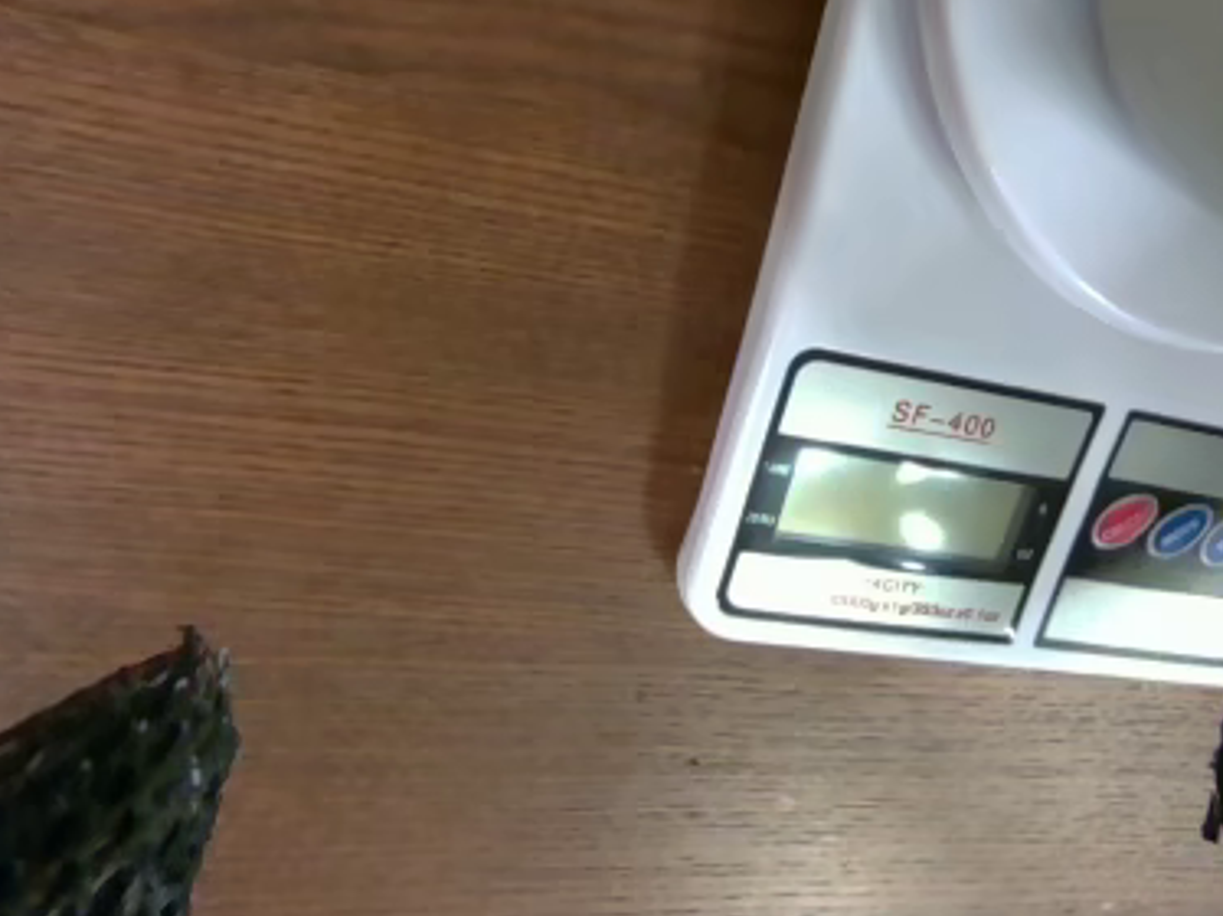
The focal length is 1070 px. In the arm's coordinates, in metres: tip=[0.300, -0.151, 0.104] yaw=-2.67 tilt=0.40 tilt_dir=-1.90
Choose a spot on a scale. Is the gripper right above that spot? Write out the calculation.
Scale: at (1057, 440)
Where the gripper would land: (566, 418)
Offset right in the image ≈ 0.095 m
Offset up in the image ≈ -0.006 m
Image right, in the arm's axes = (cos(yaw), sin(yaw)) = (cos(-2.67), sin(-2.67)) = (-0.891, -0.454)
Image up, in the arm's axes = (-sin(yaw), cos(yaw)) = (0.454, -0.891)
Move = offset right * image right + offset up * image up = 0.095 * (-0.891, -0.454) + (-0.006) * (0.454, -0.891) = (-0.087, -0.038) m
Goal = tip + move = (0.300, -0.151) + (-0.087, -0.038) = (0.213, -0.189) m
Length of the move = sqrt((-0.087)^2 + (-0.038)^2) = 0.095 m
Lined up (within 0.02 m)? 0.095 >= 0.02, so no
